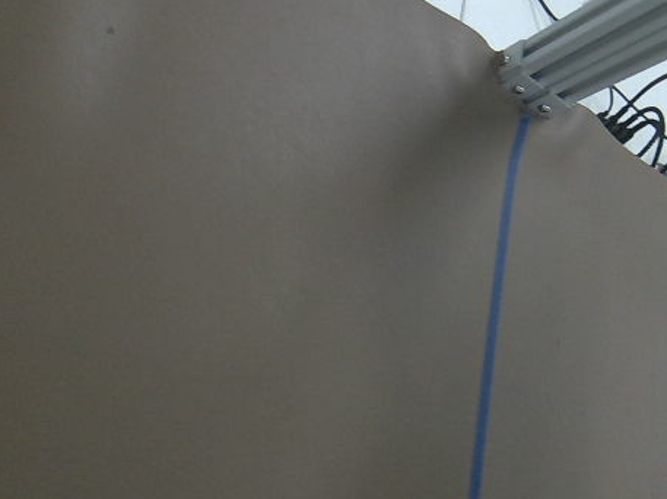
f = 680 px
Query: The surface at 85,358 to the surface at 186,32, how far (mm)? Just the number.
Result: 191
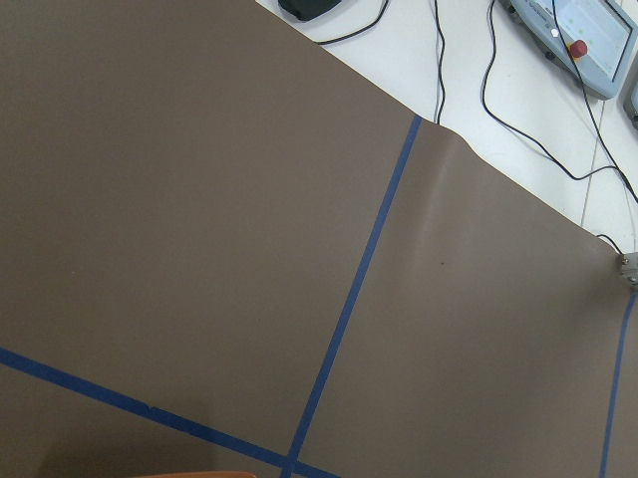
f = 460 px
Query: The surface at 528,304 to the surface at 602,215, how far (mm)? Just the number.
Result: 378
